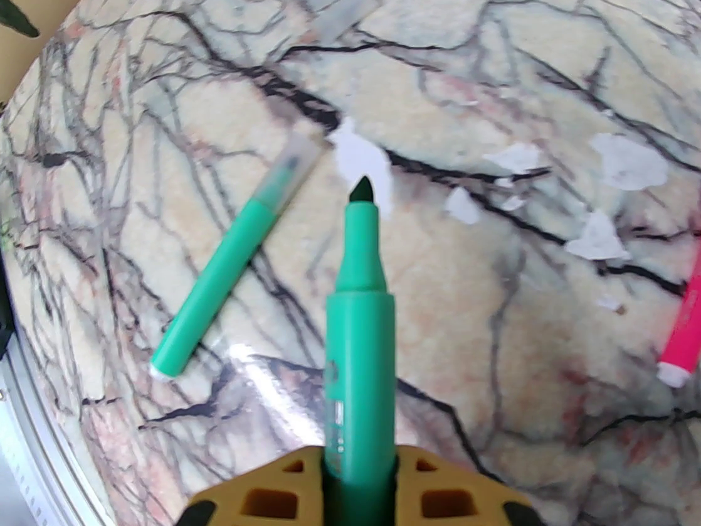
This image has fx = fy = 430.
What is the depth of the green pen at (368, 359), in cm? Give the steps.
Real size ≈ 1.3 cm
Endpoints: (326, 359), (394, 359)
Size in pixels = 394 − 326 = 68 px
Depth = focal length × real size / size in pixels = 430 × 1.3 / 68 = 8.2 cm
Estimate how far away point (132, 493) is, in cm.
17.0
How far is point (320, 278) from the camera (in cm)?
17.2
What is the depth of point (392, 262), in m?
0.16
